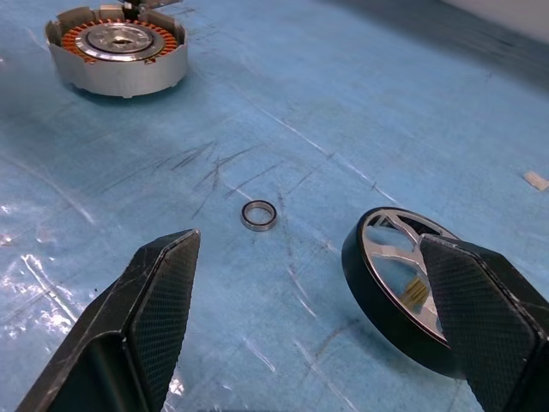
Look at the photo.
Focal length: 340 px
How far does the camera sit from pixel <270, 333>?
[A] 30.9 centimeters
[B] 7.2 centimeters
[C] 14.9 centimeters
Answer: [C]
Please determine how far apart pixel <159, 349> and pixel <23, 132> are.
[A] 20.6 centimeters
[B] 9.7 centimeters
Answer: [A]
How far off is pixel <117, 103> from whoever took this picture?
[A] 36.0 centimeters
[B] 53.6 centimeters
[C] 24.1 centimeters
Answer: [C]
Could you estimate how much farther pixel <52, 211> is from the camera than pixel <189, 234>?
[A] 11.7 centimeters
[B] 7.9 centimeters
Answer: [B]
